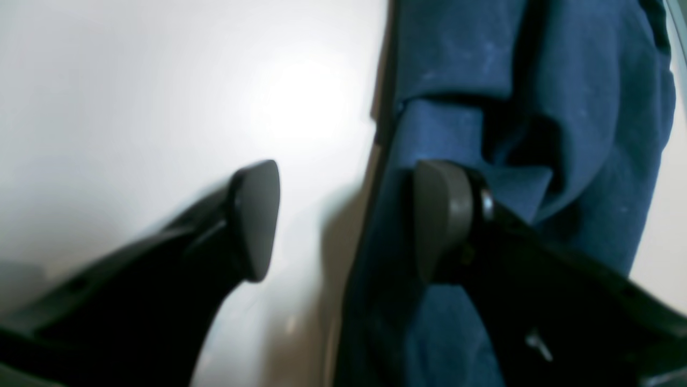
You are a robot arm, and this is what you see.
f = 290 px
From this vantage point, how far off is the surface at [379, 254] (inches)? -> 4.5
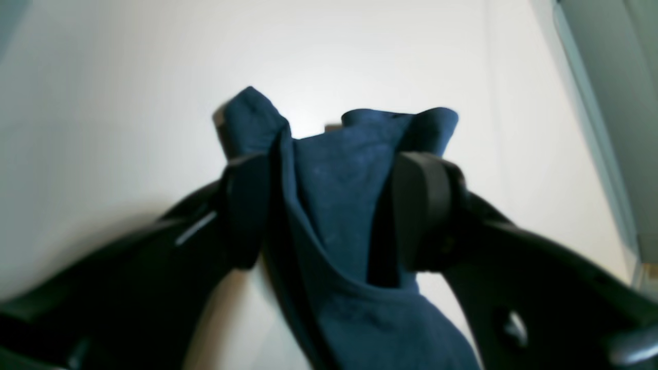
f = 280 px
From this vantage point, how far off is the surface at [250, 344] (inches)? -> 6.3
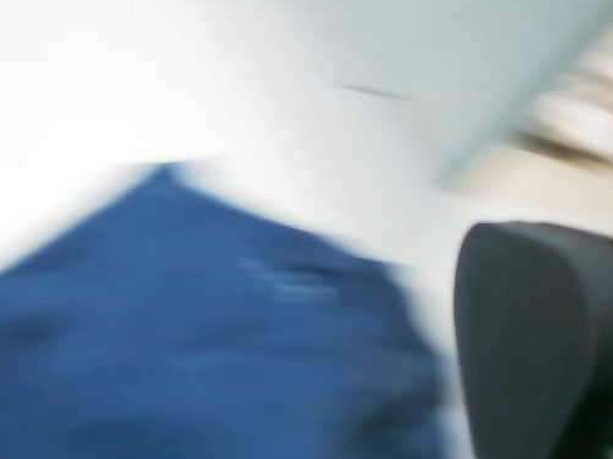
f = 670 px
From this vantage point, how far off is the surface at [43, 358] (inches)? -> 8.6
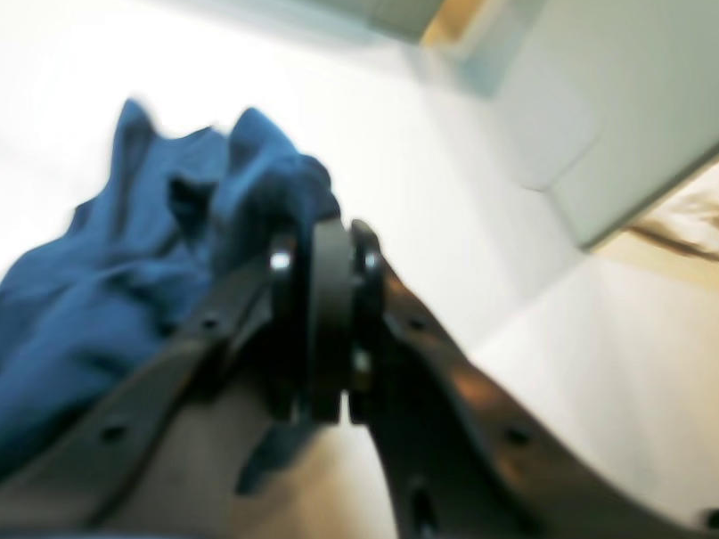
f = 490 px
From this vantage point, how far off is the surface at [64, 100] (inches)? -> 13.2
